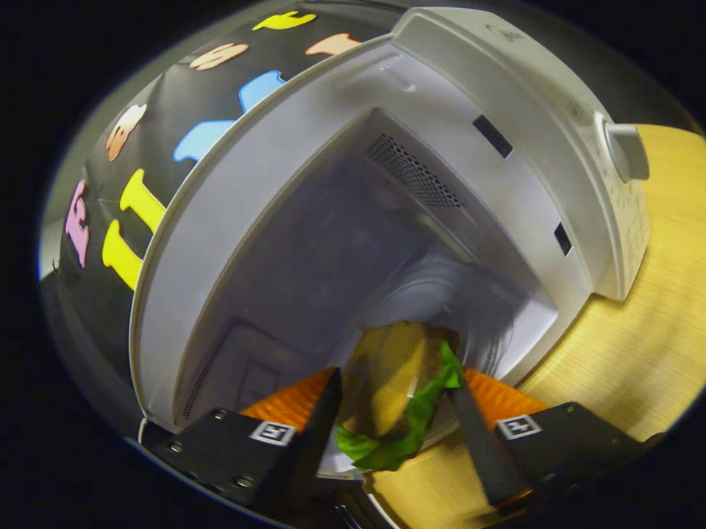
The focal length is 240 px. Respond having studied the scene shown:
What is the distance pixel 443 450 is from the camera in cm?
12.8

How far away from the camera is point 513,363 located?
4.55 inches

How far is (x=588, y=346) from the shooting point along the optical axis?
0.315 feet

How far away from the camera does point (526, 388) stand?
0.390 ft

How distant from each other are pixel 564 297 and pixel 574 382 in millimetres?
72

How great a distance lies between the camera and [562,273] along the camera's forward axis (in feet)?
0.326

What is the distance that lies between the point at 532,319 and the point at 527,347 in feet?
0.070

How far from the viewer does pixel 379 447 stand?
8.1cm

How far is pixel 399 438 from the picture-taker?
3.21 inches

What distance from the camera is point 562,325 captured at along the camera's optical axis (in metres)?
0.115

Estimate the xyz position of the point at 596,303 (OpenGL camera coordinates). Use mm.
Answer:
(180, -32, -108)

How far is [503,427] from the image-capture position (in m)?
0.050

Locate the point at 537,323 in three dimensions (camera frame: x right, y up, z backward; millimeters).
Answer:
(117, -43, -117)

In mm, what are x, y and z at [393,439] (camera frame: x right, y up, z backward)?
(14, -93, -82)
